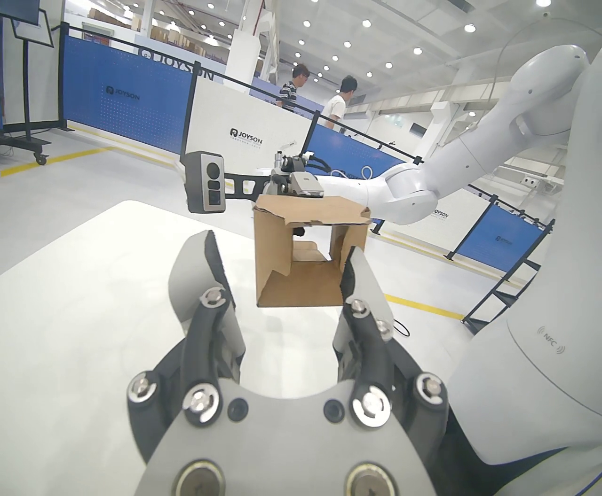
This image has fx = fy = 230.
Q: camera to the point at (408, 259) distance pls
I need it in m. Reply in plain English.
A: I'd estimate 2.89 m.
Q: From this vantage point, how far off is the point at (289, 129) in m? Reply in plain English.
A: Estimated at 2.66 m.
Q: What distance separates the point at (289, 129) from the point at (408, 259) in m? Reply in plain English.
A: About 2.22 m apart.
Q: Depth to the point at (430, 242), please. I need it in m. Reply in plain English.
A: Approximately 3.66 m.
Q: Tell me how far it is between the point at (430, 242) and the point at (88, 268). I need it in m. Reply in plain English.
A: About 4.25 m apart.
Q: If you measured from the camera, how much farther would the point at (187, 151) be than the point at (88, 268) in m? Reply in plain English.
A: About 2.42 m.
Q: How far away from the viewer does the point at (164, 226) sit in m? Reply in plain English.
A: I'd estimate 0.56 m.
